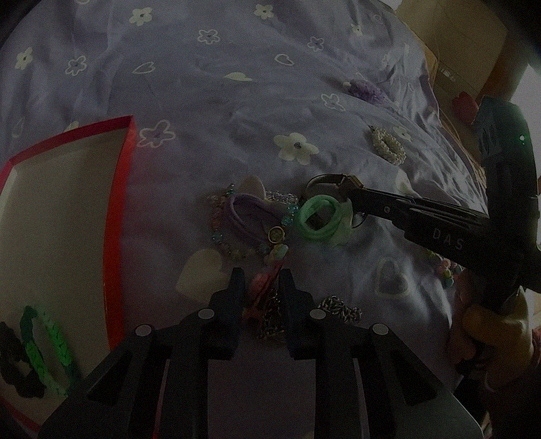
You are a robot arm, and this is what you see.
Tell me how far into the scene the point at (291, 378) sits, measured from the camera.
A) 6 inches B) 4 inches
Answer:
B
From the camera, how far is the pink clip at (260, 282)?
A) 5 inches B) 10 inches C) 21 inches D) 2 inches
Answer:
A
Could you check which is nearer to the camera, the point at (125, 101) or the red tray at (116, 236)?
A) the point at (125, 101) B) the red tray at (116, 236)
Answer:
B
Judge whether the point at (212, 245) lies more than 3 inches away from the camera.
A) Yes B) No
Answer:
A
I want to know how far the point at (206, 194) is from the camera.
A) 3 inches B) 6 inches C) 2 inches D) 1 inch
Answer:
B
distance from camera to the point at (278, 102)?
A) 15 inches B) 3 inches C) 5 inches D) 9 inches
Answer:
D
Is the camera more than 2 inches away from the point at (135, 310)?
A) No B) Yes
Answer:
B
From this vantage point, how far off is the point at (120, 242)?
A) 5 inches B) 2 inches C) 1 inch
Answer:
A
